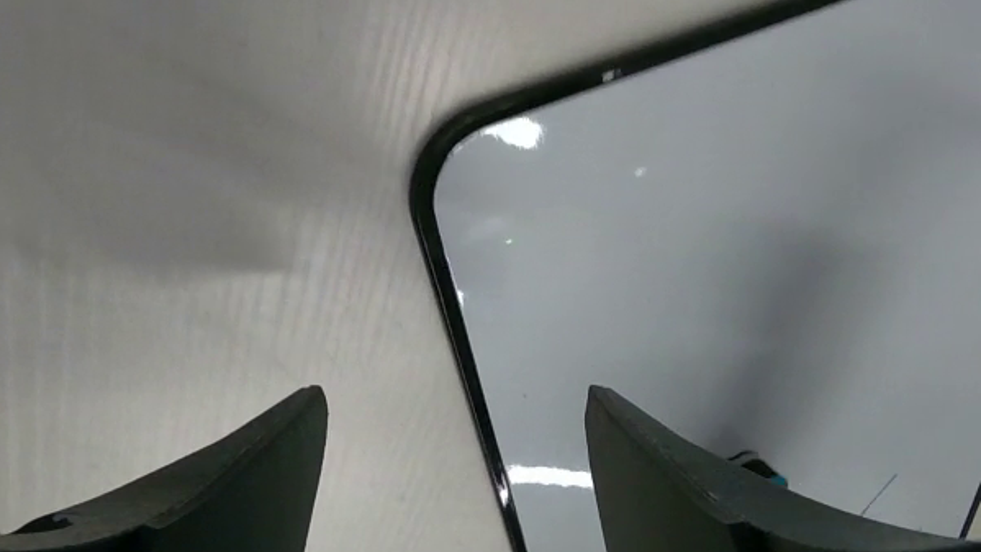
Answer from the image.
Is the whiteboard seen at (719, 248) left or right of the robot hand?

right

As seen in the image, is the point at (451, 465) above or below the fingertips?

below

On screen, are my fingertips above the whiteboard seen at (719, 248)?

no

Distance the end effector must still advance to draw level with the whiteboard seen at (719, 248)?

~81 millimeters

